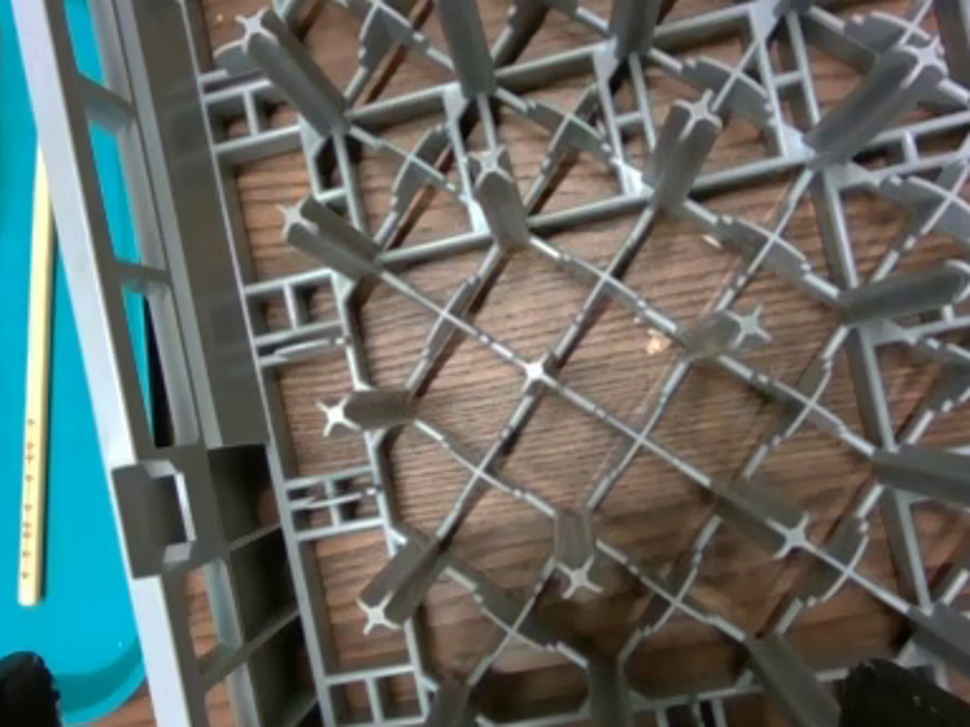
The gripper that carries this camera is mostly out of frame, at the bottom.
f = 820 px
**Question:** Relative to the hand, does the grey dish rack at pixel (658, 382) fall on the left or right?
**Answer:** right

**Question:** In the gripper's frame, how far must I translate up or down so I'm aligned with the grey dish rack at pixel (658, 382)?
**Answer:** 4.1 centimetres down

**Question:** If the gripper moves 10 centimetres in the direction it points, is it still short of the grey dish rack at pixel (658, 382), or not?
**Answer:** Yes

